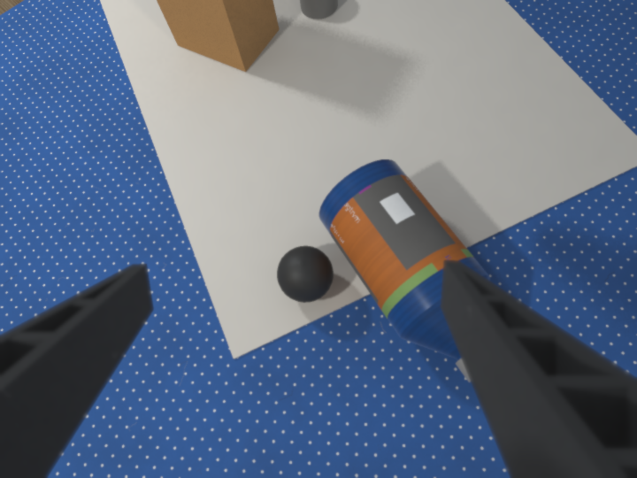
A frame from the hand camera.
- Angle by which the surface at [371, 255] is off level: 47°
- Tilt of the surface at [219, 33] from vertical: 0°
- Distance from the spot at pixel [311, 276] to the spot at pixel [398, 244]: 2.5 inches
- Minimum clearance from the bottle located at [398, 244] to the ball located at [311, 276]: 0.4 inches
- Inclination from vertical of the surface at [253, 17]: 0°
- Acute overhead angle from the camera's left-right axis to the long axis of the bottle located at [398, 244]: 59°
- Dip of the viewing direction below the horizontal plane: 65°
